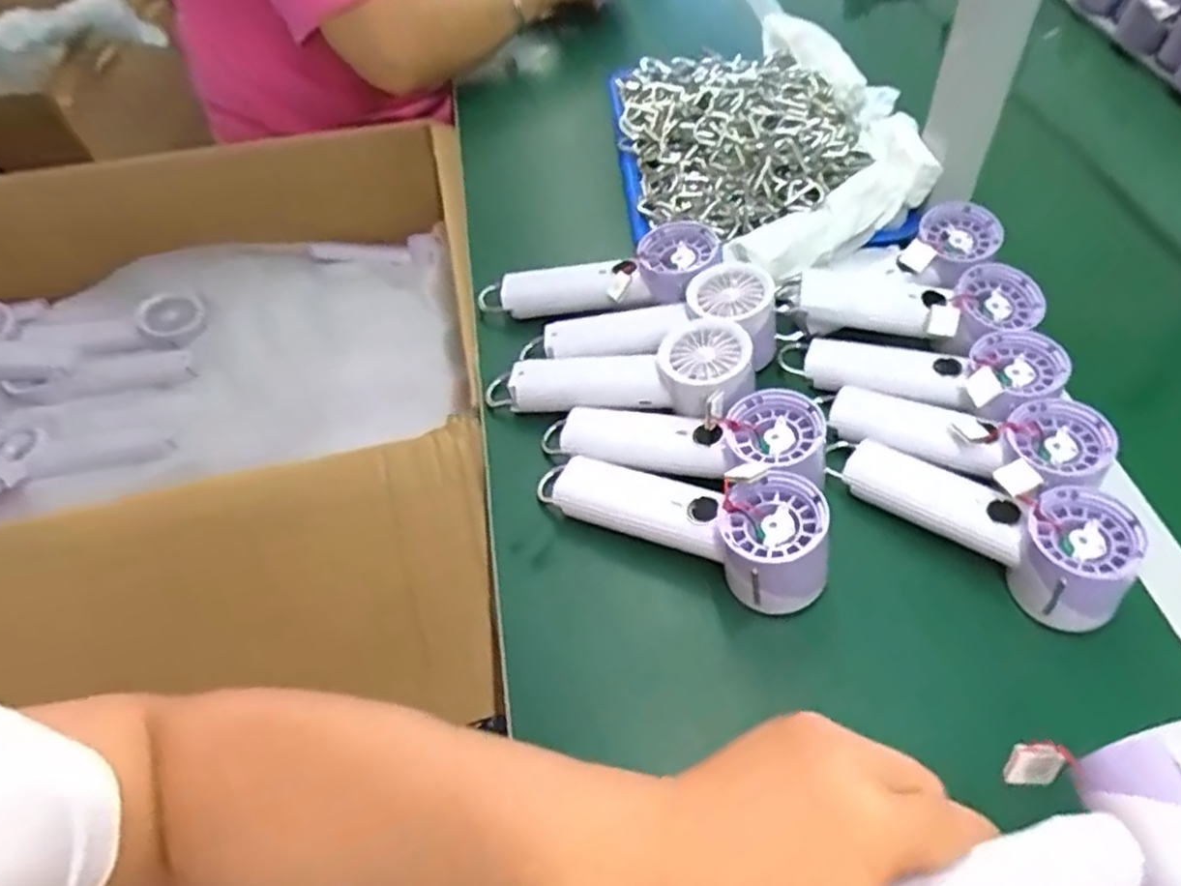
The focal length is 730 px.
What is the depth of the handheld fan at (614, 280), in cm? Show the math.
Endpoints: (478, 309), (717, 233)
True size ~ 20.1 cm
Apparent size = sqrt((717 - 478)**2 + (309 - 233)**2) = 251 px
Distance from the camera = focal length * true size / apparent size = 730 * 20.1 / 251 = 58.5 cm
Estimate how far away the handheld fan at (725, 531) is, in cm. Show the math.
Endpoints: (566, 460), (824, 590)
True size ~ 18.0 cm
Apparent size = sqrt((824 - 566)**2 + (590 - 460)**2) = 289 px
Distance from the camera = focal length * true size / apparent size = 730 * 18.0 / 289 = 45.5 cm
